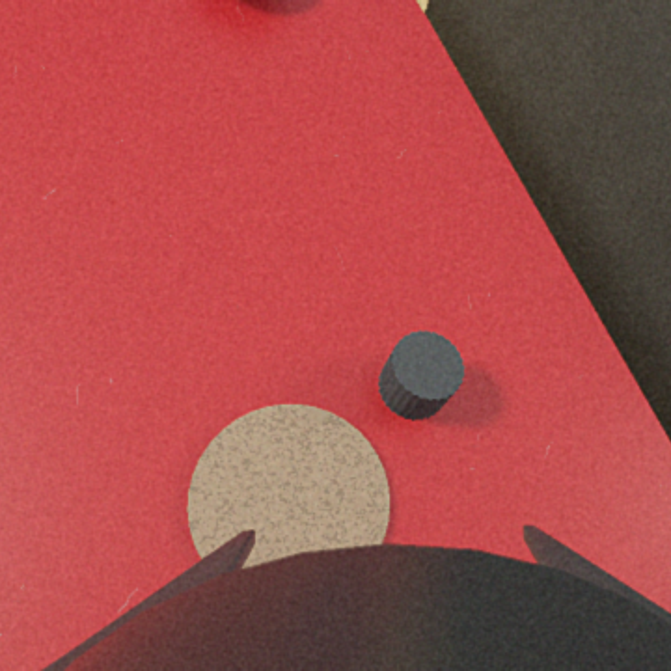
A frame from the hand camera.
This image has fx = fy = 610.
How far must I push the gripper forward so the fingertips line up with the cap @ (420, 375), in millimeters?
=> 153
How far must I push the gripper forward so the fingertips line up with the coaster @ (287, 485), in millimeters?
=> 134
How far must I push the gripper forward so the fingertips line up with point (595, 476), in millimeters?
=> 180
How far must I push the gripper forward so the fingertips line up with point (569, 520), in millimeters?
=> 162
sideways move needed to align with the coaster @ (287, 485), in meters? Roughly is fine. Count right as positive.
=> -0.05
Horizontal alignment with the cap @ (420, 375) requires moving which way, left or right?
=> right
